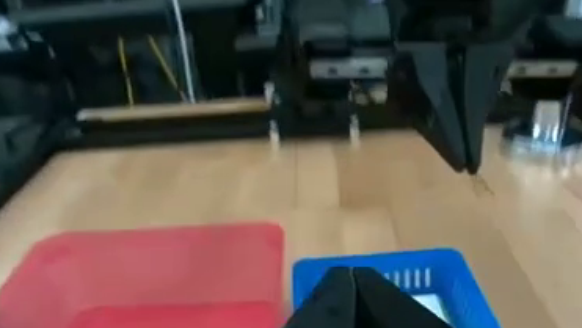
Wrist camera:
dist the surface at column 19, row 203 to the surface at column 371, row 201: 402 mm
camera range to the surface at column 358, row 29: 329 mm
the surface at column 217, row 32 camera distance: 1012 mm
the surface at column 452, row 201 to the surface at column 358, row 29 dist: 260 mm
more distant: the surface at column 524, row 322 or the surface at column 371, row 201: The surface at column 371, row 201
the surface at column 491, row 88 camera depth: 303 mm
